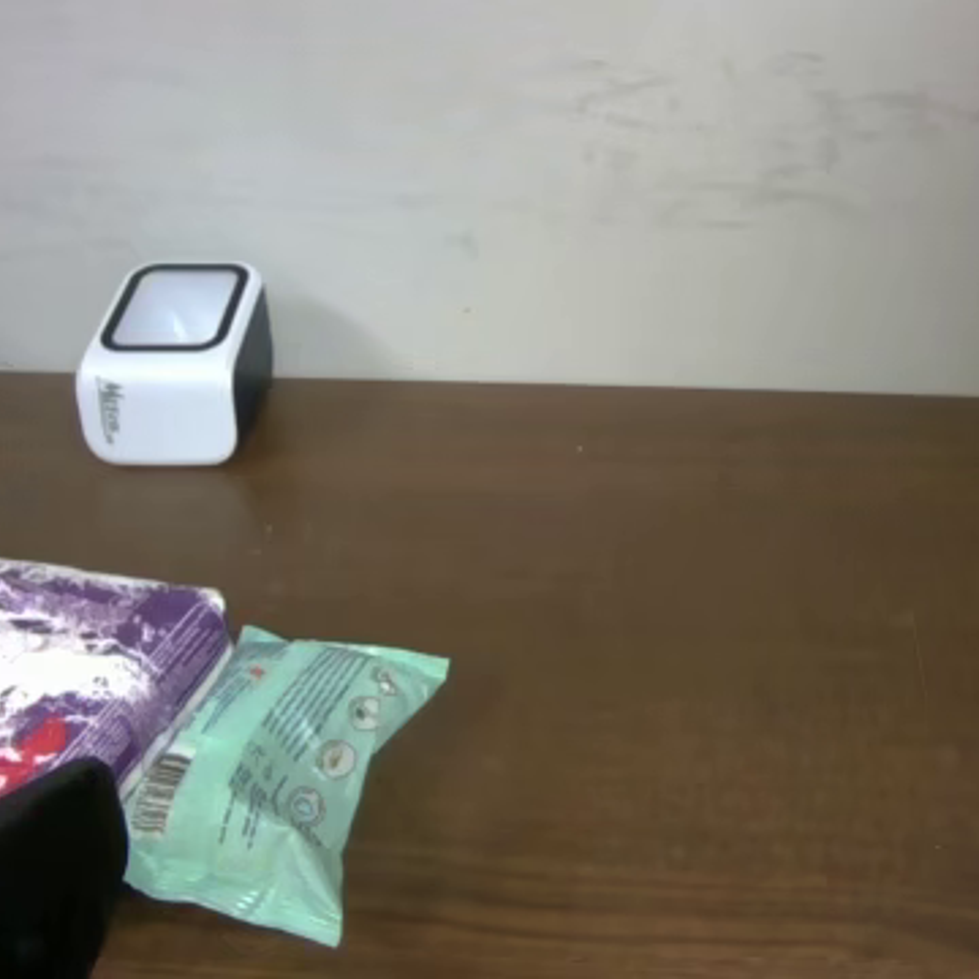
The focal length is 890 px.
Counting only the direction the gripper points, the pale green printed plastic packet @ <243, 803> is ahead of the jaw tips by 5 in.
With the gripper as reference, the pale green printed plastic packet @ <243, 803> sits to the left.
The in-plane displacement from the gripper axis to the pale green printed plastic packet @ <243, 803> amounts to 4 in to the left and 5 in down.
